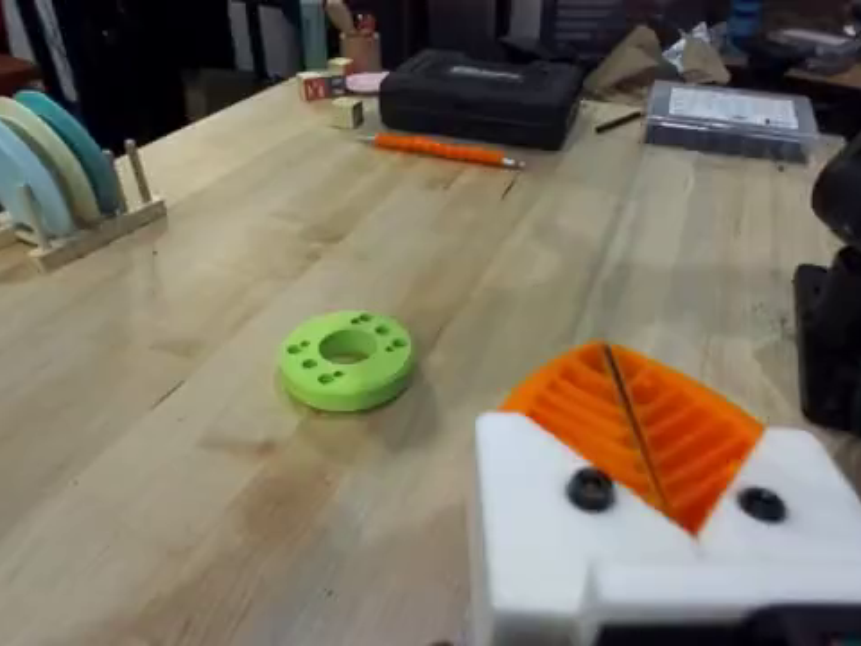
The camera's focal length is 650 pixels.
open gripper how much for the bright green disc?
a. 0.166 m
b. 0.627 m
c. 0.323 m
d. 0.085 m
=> d
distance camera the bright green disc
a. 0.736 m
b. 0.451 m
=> b
